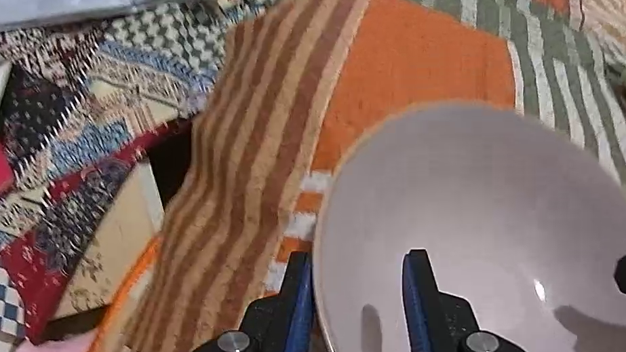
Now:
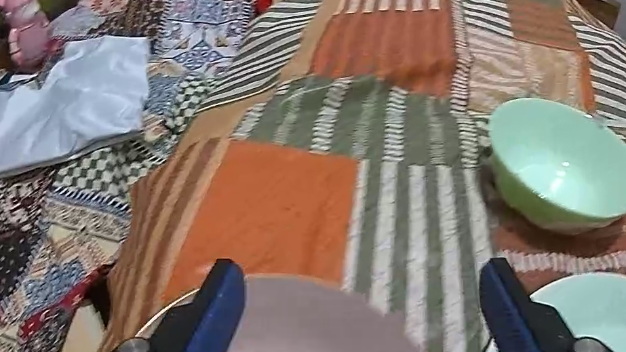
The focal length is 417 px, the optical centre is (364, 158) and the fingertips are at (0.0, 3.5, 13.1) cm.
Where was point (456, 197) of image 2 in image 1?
[596, 98]
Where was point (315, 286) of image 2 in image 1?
[531, 126]
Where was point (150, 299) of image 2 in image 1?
[295, 136]
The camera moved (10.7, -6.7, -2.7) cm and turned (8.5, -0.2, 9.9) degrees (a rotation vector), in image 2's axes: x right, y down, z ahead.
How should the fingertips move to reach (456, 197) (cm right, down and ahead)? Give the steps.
Match in image 1: (596, 98)
Lens distortion: too large to triangulate
Estimated depth ≈ 32.8 cm
Right of the camera ≈ 7.4 cm
Down from the camera ≈ 3.1 cm
From the fingertips = (right, down, depth) - fingertips = (7.4, 3.1, 32.8) - (0.0, 3.5, 13.1) = (7.4, -0.4, 19.7) cm
Between the fingers? no
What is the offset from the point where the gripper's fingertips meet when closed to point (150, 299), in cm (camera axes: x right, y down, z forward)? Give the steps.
Match in image 1: (295, 136)
Lens distortion: too large to triangulate
Estimated depth ≈ 23.5 cm
Right of the camera ≈ -13.9 cm
Down from the camera ≈ 9.2 cm
From the fingertips = (right, down, depth) - fingertips = (-13.9, 9.2, 23.5) - (0.0, 3.5, 13.1) = (-13.9, 5.7, 10.4) cm
Between the fingers? no
